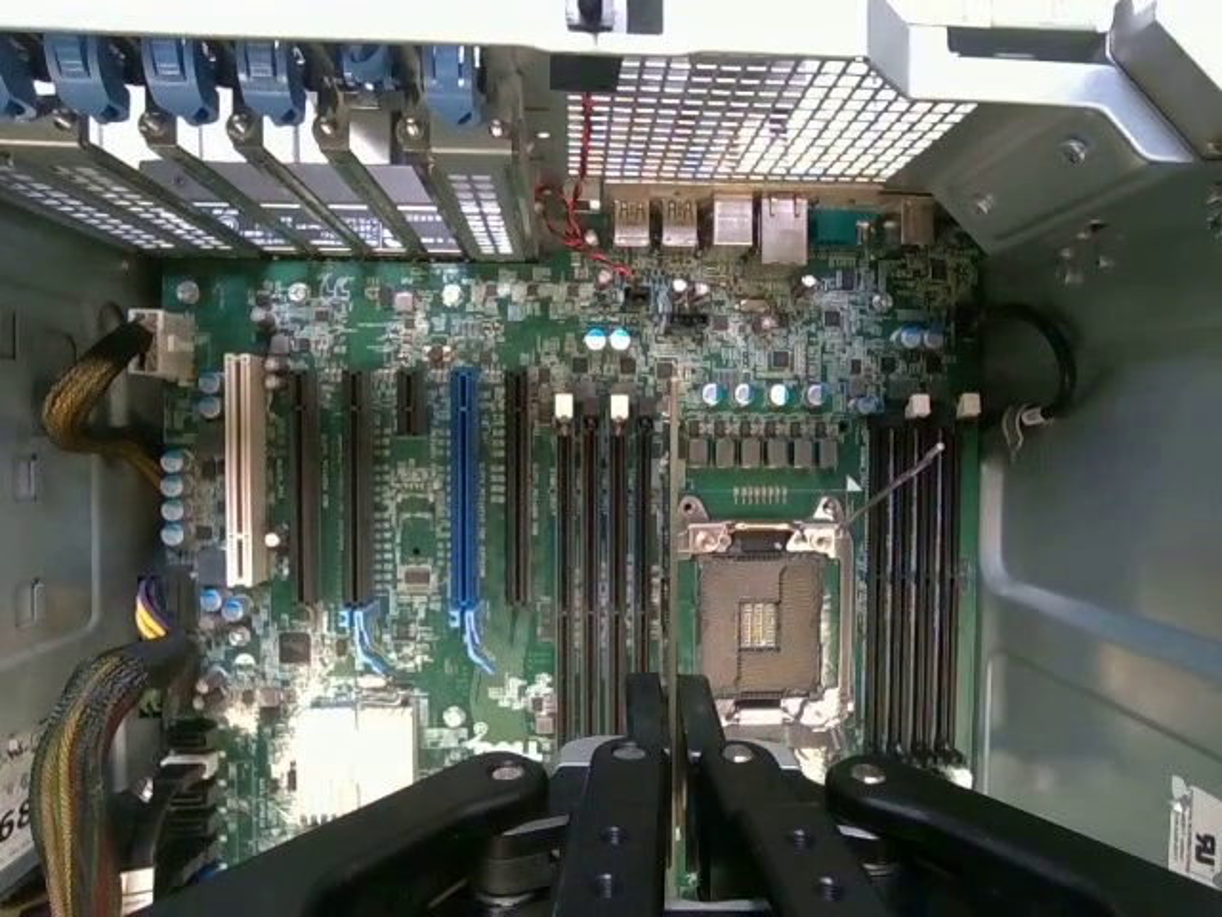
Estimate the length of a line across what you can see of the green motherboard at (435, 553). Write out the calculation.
Physical size ≈ 27.2 cm
Endpoints: (172, 563), (865, 539)
Apparent size = √((865 − 172)² + (563 − 539)²) = 693 px
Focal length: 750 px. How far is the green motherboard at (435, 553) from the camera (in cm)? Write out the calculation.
Distance from the camera = focal length × physical size ÷ apparent size = 750 × 27.2 ÷ 693 = 29.4 cm
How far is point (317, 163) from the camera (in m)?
0.191
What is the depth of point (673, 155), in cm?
23.5
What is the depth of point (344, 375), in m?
0.281
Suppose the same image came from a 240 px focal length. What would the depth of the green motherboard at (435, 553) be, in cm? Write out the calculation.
Distance from the camera = focal length × physical size ÷ apparent size = 240 × 27.2 ÷ 693 = 9.4 cm
